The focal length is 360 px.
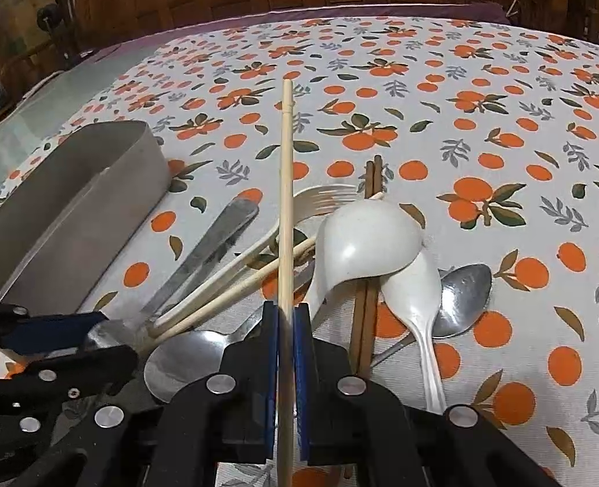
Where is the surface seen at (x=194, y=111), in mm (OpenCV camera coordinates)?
(-119, -149, 374)

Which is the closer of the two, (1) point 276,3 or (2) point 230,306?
(2) point 230,306

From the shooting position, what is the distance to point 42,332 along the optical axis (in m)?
0.13

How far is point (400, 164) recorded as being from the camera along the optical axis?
0.25 m

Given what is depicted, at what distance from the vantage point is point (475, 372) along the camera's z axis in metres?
0.15

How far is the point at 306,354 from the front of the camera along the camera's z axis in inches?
3.72

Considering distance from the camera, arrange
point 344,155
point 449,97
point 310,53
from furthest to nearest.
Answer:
point 310,53 → point 449,97 → point 344,155

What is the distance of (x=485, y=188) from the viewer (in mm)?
218

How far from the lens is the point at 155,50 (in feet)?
2.07

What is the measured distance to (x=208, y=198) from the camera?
263mm

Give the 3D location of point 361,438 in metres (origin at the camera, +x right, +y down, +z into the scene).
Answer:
(0.014, 0.042, 0.069)

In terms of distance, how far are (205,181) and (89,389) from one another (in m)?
0.19

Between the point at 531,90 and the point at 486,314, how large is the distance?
275 millimetres

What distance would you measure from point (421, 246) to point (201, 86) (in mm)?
368

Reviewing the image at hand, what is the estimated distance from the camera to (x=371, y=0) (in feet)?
3.20

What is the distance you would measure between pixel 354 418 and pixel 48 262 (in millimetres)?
206

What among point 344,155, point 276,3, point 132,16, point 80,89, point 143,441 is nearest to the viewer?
point 143,441

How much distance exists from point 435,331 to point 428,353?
0.053ft

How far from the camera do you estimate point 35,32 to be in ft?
4.25

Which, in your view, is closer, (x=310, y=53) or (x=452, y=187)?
(x=452, y=187)

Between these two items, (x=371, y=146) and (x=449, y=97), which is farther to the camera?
(x=449, y=97)

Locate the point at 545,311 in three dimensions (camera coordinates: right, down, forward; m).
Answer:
(0.130, 0.037, 0.154)

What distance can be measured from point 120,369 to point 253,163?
192 mm
